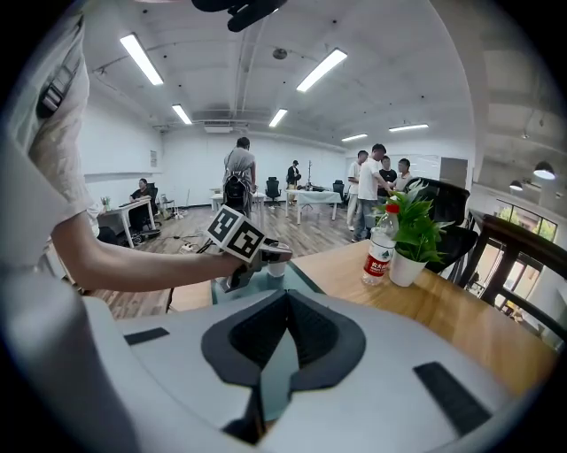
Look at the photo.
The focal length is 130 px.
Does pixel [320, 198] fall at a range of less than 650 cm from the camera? yes
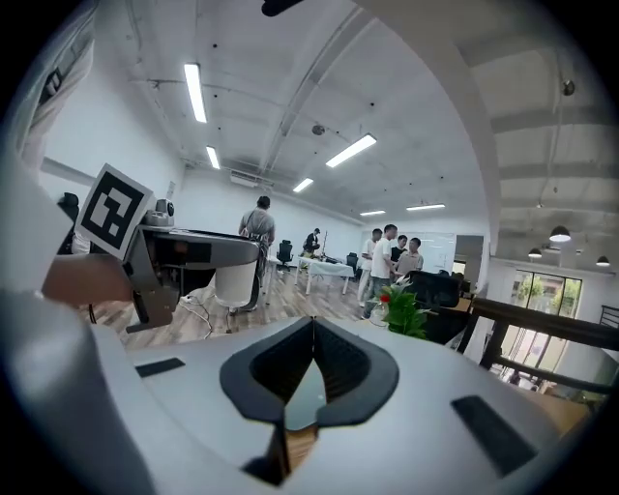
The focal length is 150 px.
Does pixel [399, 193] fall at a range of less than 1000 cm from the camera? yes
